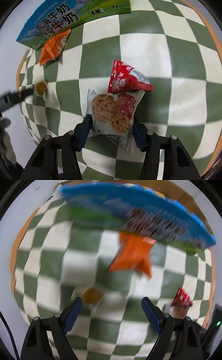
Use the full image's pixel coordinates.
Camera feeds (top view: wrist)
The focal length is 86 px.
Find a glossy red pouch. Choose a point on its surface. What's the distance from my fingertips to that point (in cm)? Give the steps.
Where the fingertips would meet: pixel (110, 117), depth ≈ 12.9 cm
Glossy red pouch: pixel (124, 79), depth ≈ 9.9 cm
Ahead = object depth - fingertip depth = 9.9 - 12.9 = -3.0 cm
Right of the fingertips ≈ 1.6 cm
Down from the fingertips ≈ -5.4 cm
Total distance = √(ahead² + right² + down²) = √((-3.0)² + 1.6² + (-5.4)²) = 6.4 cm
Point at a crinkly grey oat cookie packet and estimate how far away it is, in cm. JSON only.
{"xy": [112, 110], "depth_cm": 9.2}
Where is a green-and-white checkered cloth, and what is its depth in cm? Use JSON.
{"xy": [145, 45], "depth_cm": 10.3}
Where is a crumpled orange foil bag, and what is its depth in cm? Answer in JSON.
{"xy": [53, 47], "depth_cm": 14.7}
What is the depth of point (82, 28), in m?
0.136
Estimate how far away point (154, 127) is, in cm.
10.8
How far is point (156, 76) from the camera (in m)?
0.105
